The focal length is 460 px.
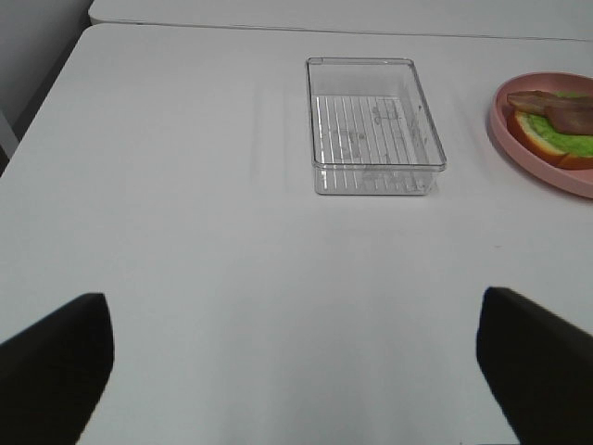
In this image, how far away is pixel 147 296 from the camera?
0.39 meters

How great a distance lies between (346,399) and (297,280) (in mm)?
107

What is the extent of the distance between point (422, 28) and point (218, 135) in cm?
39.0

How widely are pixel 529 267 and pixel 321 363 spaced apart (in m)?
0.22

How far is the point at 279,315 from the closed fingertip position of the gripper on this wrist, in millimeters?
271

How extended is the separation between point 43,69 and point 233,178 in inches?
14.60

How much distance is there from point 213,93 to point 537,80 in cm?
41.5

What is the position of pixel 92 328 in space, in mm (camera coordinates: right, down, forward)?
(-48, 30, 108)

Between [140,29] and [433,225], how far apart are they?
0.51 metres

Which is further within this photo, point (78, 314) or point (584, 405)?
point (78, 314)

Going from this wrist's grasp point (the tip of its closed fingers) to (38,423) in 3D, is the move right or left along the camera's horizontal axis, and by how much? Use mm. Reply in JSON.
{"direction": "left", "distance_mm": 49}

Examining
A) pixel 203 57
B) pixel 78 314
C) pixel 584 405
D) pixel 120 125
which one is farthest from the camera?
pixel 203 57

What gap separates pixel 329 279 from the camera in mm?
409

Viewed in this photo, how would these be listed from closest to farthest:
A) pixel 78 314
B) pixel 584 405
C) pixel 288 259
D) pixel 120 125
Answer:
pixel 584 405 < pixel 78 314 < pixel 288 259 < pixel 120 125

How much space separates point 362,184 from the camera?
1.545 ft

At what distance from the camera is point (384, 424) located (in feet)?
1.09

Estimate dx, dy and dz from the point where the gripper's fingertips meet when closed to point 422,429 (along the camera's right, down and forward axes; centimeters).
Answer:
(9.1, 13.1, 20.9)

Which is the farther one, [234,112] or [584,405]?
[234,112]

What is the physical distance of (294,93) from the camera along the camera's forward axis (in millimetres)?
590

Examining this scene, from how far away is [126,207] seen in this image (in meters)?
0.46

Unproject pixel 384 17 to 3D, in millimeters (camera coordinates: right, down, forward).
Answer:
(143, -294, 730)

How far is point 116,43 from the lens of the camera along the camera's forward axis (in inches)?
25.61

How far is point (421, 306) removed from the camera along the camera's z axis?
395 mm

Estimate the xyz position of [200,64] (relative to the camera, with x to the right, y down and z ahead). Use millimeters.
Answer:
(-128, -187, 625)

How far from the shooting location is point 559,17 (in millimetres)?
749

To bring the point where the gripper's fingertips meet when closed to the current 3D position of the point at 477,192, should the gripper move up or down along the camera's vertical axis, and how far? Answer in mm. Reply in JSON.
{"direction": "up", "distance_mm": 42}
